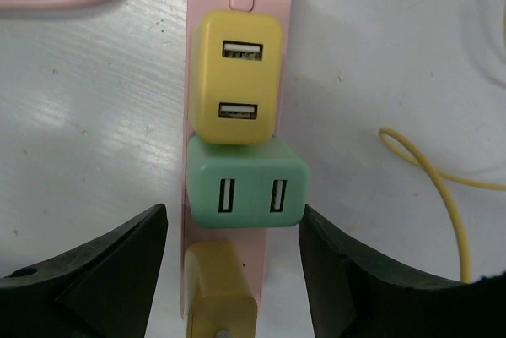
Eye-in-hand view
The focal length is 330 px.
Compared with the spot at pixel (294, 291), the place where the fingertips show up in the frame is higher.
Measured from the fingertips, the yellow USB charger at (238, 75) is 7.0 centimeters away.
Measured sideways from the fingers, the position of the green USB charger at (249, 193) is 0.8 centimeters right.
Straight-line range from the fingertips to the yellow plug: 4.0 centimeters.
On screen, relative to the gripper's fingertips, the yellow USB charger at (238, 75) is higher.
